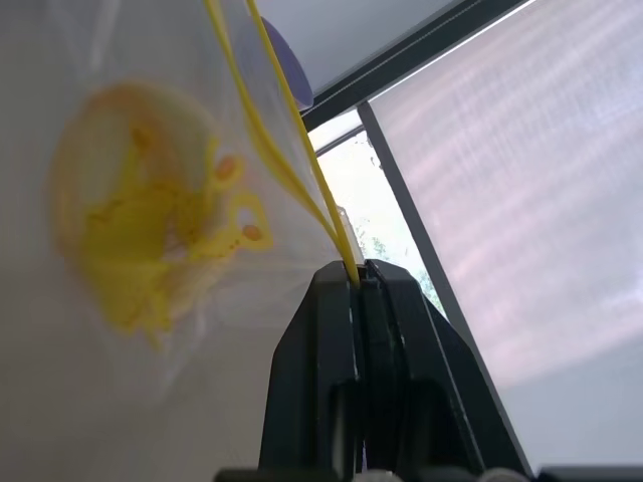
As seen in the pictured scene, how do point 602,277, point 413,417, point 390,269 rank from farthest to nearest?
point 602,277 > point 390,269 > point 413,417

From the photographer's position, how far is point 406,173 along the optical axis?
854 millimetres

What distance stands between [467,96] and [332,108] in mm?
286

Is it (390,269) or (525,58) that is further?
(525,58)

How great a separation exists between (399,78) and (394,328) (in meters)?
0.876

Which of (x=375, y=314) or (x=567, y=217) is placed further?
(x=567, y=217)

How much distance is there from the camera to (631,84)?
0.682 meters

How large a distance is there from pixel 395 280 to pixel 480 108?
0.832m

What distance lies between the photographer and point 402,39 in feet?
2.777

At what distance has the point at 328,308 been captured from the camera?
0.071 m

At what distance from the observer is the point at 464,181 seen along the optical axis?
80.6 cm

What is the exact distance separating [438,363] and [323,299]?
2.3 cm

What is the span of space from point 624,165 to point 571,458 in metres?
0.522

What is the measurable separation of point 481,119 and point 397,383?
0.844m

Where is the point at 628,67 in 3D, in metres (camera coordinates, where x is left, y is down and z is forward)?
(-0.548, -0.311, 0.685)

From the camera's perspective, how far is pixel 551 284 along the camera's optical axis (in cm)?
72.7

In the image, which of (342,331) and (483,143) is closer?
(342,331)

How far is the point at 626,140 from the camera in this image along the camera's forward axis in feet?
2.235

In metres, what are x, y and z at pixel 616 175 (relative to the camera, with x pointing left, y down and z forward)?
(-0.526, -0.122, 0.685)

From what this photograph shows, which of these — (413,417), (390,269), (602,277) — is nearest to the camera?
(413,417)

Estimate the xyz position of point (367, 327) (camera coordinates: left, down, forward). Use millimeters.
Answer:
(-9, 15, 70)

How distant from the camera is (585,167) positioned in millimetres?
708

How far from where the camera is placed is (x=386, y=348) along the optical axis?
6.6cm
